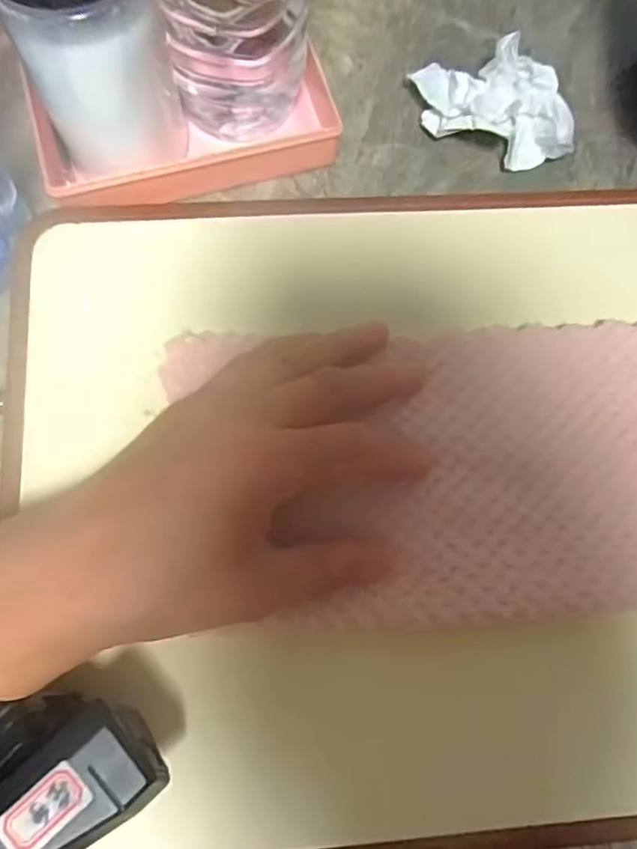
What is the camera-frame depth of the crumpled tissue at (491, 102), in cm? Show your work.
Opposite edges: (421, 126), (556, 74)
Real size across the view ≈ 7.3 cm
Apparent size = √((556 − 421)² + (126 − 74)²) = 145 px
Focal length ≈ 580 px
Depth = focal length × real size / apparent size = 580 × 7.3 / 145 = 29.2 cm
